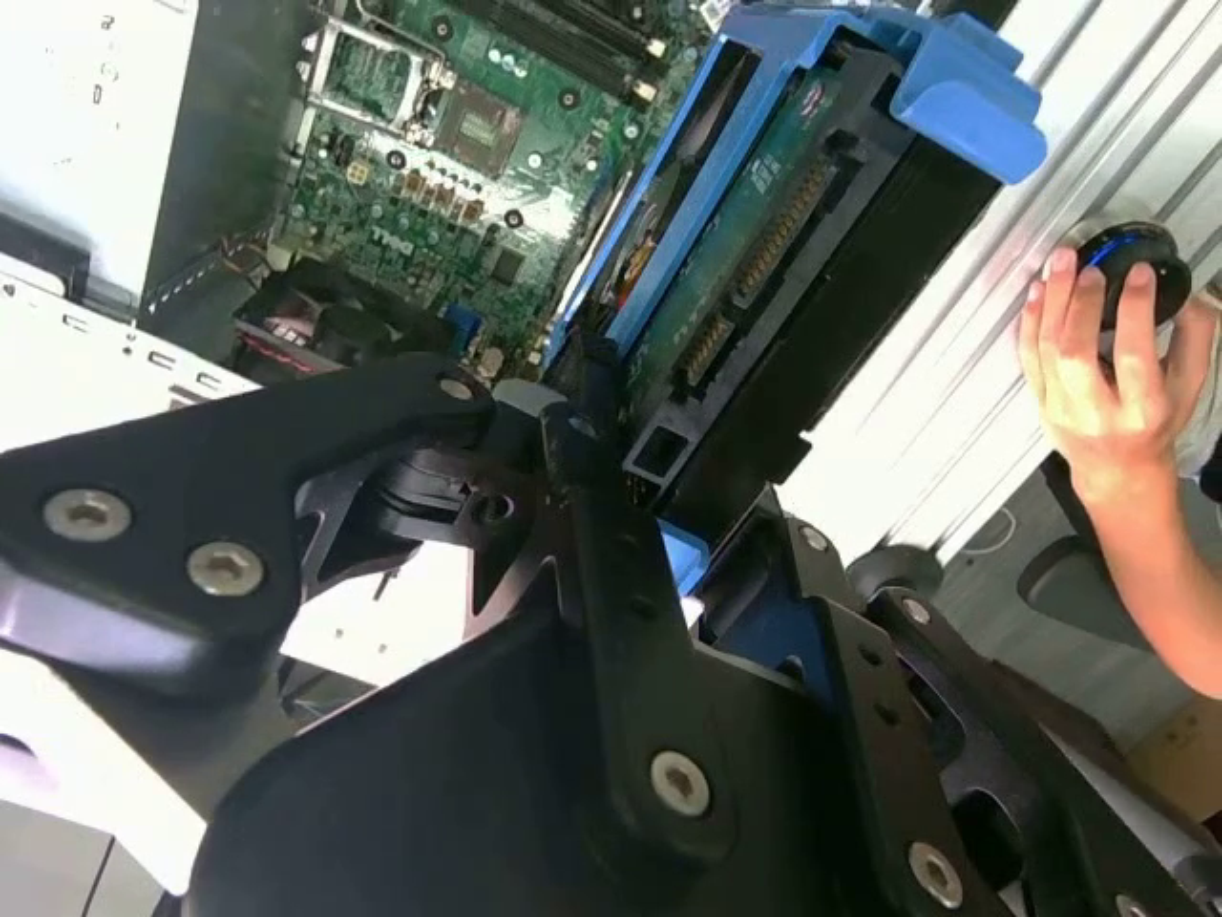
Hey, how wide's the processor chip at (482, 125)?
~4.0 cm
